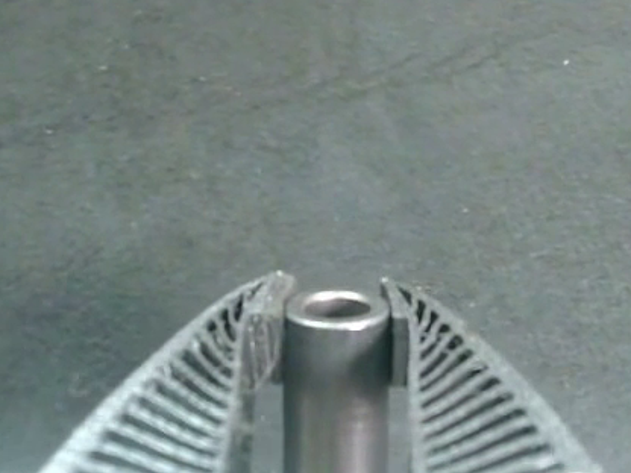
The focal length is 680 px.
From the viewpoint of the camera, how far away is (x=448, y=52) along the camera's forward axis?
24.5cm

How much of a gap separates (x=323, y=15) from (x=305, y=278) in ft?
0.33

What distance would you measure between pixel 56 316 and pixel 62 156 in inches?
2.02

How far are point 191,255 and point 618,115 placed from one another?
15.7cm

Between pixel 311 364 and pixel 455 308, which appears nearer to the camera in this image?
pixel 311 364

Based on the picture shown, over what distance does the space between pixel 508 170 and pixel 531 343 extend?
5.9cm

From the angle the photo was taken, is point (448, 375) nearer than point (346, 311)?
Yes

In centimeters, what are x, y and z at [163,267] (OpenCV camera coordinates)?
(-4.5, 0.9, 21.1)

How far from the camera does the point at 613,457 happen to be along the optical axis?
0.642 ft

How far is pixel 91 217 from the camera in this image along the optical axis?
21.6 centimetres

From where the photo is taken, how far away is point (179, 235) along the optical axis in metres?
0.21

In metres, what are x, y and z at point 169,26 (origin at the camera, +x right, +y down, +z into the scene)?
(-0.051, -0.074, 0.243)

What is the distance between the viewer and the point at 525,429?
0.09 meters

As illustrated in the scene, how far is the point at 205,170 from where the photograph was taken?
22.3 cm

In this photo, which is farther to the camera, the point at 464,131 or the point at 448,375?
the point at 464,131

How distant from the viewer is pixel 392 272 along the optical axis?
213mm

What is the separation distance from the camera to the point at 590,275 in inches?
8.48
